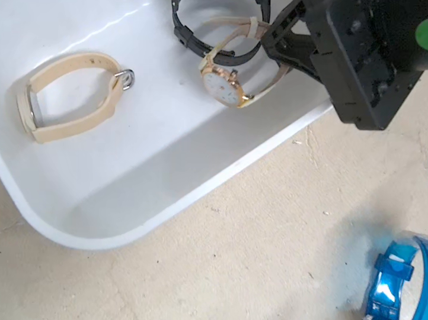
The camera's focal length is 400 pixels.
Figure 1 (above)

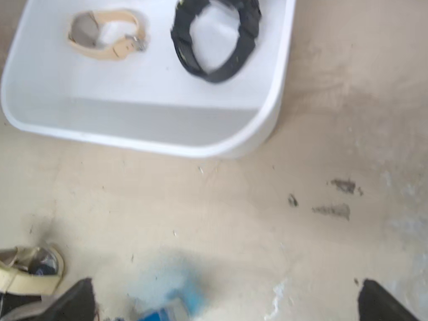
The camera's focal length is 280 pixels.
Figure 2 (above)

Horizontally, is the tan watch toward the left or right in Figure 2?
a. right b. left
b. left
